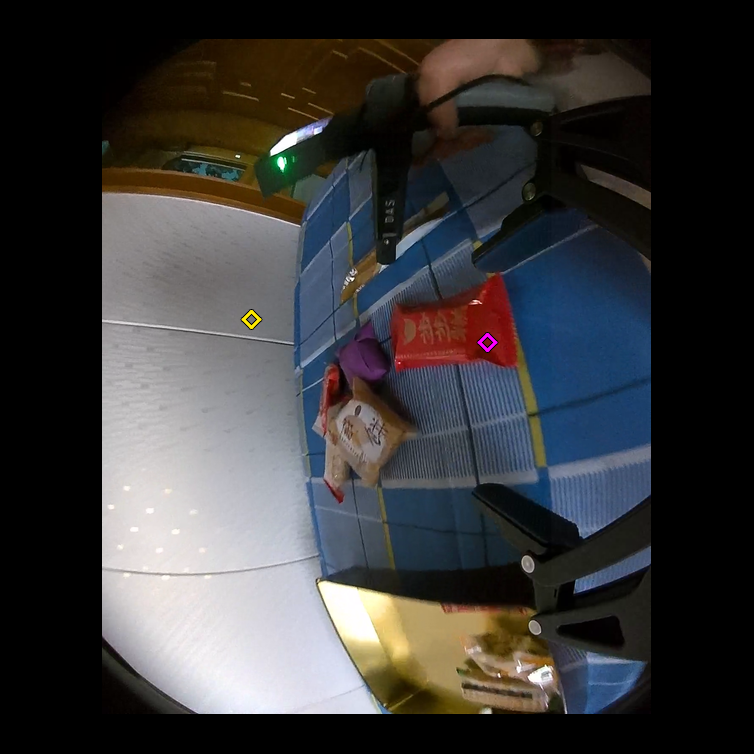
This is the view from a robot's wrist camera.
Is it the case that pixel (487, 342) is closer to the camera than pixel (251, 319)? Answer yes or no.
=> yes
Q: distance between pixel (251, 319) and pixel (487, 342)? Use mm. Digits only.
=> 435
